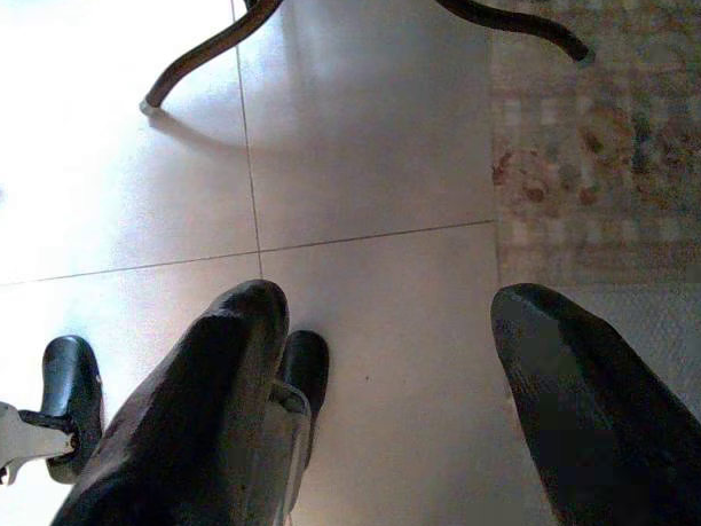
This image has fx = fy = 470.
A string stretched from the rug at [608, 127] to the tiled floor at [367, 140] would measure 0.35 metres.
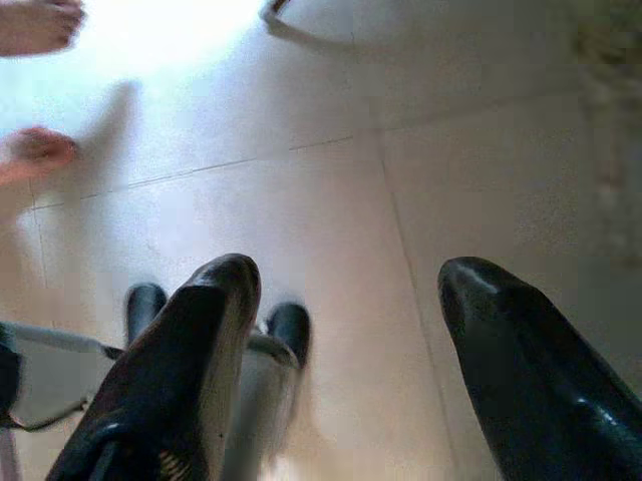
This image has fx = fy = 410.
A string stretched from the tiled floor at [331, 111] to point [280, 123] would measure 0.08 metres.
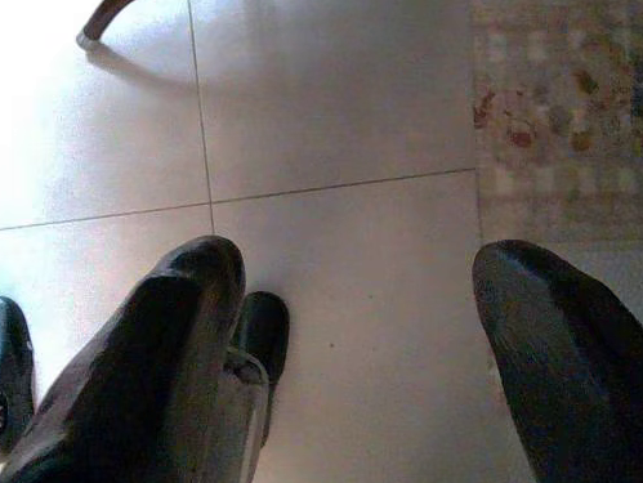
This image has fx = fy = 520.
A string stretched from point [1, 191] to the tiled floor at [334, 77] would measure 0.44 metres.
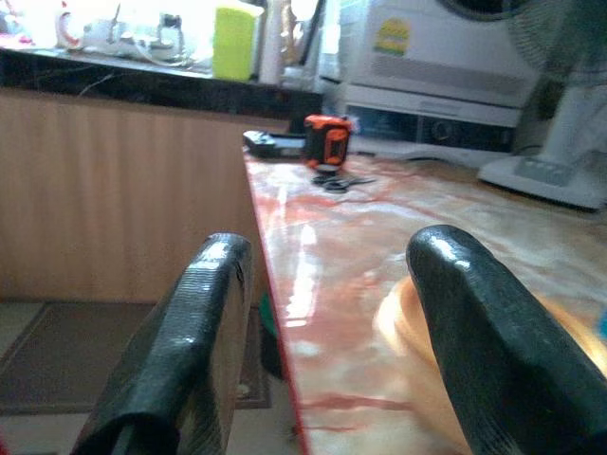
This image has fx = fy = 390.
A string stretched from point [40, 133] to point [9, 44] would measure 0.26 metres.
